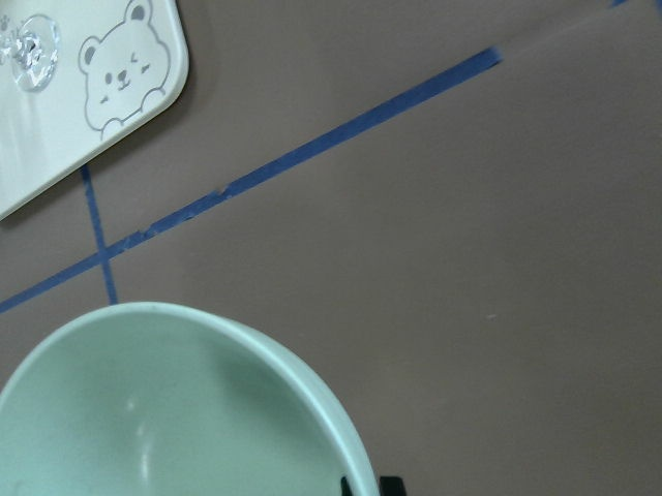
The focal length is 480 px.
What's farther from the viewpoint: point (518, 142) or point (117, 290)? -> point (117, 290)
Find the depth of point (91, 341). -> ~181 millimetres
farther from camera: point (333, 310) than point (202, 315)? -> yep
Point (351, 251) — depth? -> ~281 millimetres
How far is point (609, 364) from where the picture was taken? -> ~217 millimetres
